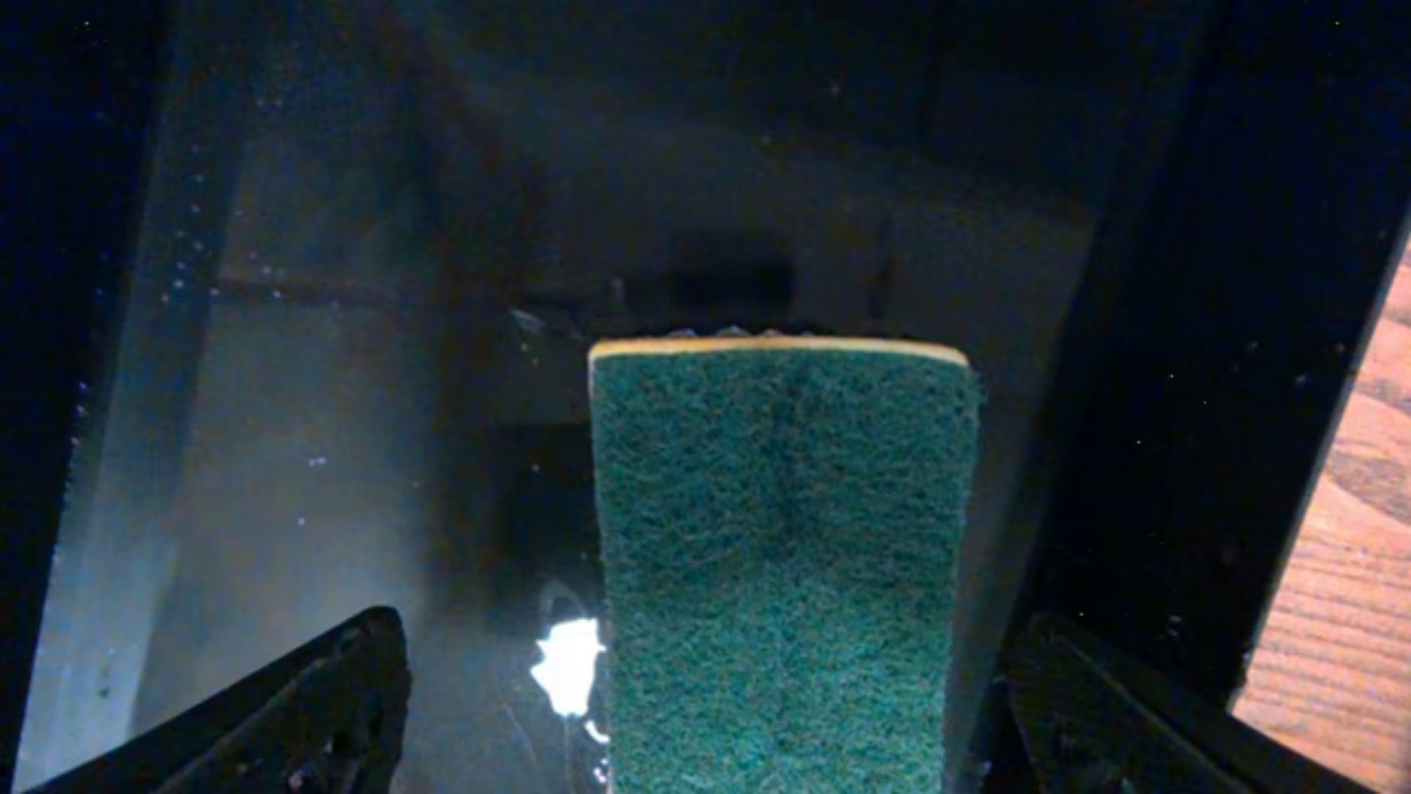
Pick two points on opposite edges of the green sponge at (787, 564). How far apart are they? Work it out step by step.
True size ≈ 5.0 cm
Endpoints: (602, 564), (957, 564)
Size in pixels = 957 - 602 = 355 px
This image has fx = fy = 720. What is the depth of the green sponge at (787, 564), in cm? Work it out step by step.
Distance = focal length * true size / size in pixels = 720 * 5.0 / 355 = 10.1 cm
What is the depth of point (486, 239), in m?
0.123
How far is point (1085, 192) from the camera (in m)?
0.126
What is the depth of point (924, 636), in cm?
9.9
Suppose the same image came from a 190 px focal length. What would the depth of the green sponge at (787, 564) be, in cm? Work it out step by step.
Distance = focal length * true size / size in pixels = 190 * 5.0 / 355 = 2.7 cm
